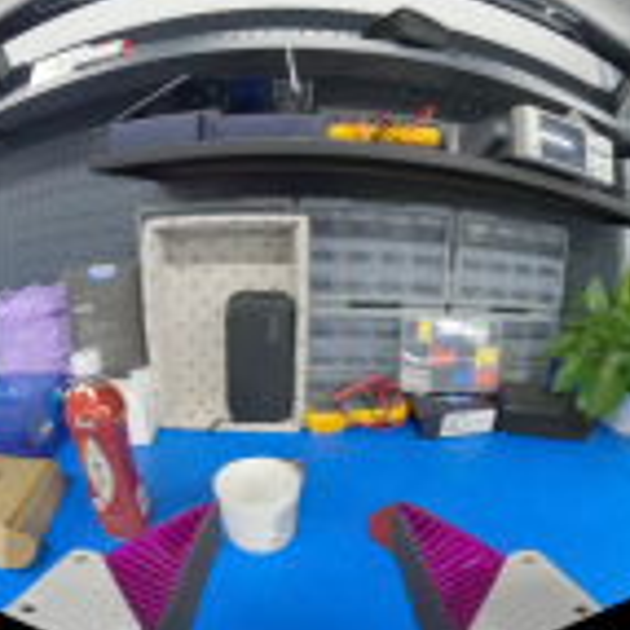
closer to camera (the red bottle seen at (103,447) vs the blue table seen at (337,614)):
The blue table.
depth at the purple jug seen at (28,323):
22.5 inches.
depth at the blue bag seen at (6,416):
16.4 inches.
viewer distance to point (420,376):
26.3 inches.
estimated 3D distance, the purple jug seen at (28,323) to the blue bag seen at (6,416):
8.6 inches.
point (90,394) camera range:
12.5 inches.
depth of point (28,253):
30.9 inches.
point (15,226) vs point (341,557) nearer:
Point (341,557).
